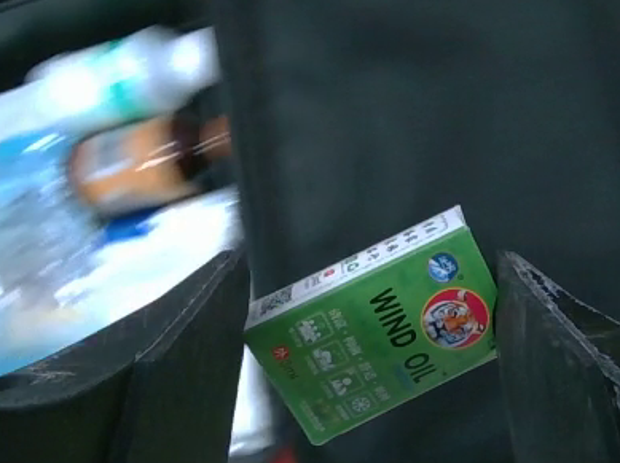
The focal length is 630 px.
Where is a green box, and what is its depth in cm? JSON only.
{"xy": [388, 323], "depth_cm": 13.8}
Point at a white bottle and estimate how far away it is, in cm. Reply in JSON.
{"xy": [139, 77], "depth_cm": 31.3}
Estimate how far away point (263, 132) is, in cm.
24.1
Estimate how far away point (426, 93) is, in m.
0.247
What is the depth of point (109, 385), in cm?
7.1
